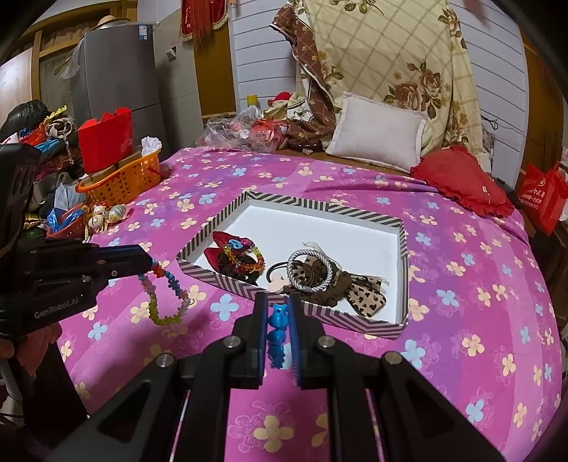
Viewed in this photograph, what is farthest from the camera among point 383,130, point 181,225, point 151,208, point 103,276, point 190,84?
point 190,84

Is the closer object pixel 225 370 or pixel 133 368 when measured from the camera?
pixel 225 370

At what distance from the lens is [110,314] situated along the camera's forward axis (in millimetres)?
261

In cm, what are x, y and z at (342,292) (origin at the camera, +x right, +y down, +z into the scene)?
(8.6, 6.2, 25.8)

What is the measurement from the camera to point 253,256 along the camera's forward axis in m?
0.35

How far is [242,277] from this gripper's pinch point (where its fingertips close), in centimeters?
16.3

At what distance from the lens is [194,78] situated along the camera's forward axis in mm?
1170

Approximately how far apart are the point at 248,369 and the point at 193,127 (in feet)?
5.90

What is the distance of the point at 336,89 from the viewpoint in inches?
32.13

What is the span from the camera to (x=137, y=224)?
18.22 inches

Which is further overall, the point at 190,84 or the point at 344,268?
the point at 190,84

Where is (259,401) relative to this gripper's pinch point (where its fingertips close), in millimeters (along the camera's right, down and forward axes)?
(-16, 125, 49)

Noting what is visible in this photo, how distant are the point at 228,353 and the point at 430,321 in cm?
28.2

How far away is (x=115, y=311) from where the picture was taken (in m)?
0.27

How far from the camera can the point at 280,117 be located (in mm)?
978

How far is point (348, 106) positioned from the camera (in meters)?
0.83

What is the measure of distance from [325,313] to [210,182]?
0.52 m

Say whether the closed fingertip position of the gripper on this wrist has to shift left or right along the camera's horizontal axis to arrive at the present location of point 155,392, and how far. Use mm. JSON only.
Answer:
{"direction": "left", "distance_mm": 36}

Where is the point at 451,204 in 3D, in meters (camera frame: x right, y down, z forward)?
(0.496, -0.107, 0.453)

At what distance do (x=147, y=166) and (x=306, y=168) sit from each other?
1.689 ft

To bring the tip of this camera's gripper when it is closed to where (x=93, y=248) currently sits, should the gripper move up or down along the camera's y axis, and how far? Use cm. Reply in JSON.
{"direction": "up", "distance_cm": 3.2}

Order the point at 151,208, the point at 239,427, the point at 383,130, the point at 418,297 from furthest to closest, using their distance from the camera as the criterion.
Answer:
the point at 383,130 > the point at 151,208 > the point at 418,297 > the point at 239,427

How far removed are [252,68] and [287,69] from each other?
23.9 centimetres

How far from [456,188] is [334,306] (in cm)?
57.7

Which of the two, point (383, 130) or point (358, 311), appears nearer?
point (358, 311)

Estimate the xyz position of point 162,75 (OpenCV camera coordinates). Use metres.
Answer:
(-0.965, -1.440, 1.262)

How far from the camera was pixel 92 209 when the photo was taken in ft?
1.51
